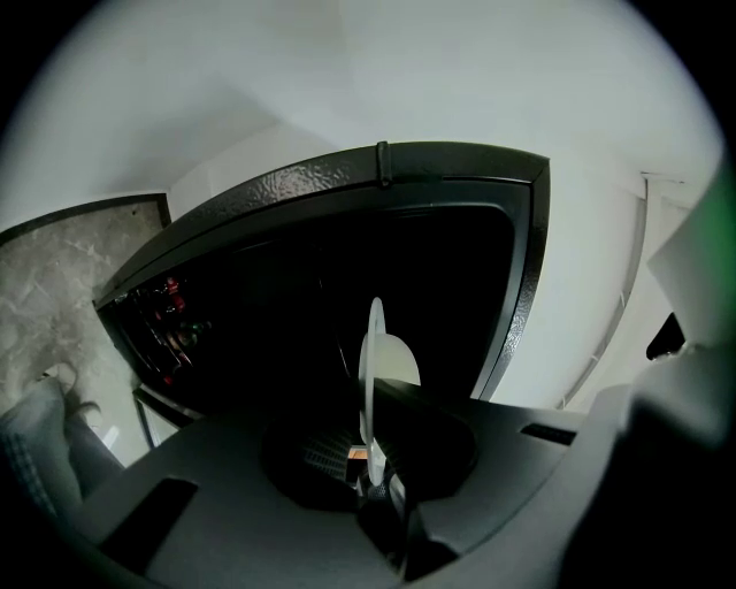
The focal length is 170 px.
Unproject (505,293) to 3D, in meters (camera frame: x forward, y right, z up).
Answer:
(0.096, 0.089, 0.000)

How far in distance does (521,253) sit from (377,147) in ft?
0.34

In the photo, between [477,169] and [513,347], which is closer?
[477,169]

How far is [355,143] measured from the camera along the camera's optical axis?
39.2 cm

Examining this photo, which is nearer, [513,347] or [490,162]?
[490,162]

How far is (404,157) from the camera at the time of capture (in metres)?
0.07

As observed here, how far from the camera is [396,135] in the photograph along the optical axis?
1.257ft

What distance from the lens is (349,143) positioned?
391 mm

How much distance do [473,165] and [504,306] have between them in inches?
3.51

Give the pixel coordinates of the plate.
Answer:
(375,356)

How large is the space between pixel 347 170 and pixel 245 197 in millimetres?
62

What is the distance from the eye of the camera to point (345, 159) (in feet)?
0.24

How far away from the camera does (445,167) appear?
0.230 ft

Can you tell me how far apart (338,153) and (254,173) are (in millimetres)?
556

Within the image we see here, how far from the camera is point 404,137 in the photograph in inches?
15.19

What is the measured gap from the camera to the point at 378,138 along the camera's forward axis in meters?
0.39

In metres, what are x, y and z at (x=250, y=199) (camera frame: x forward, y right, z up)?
(0.081, -0.069, 0.055)
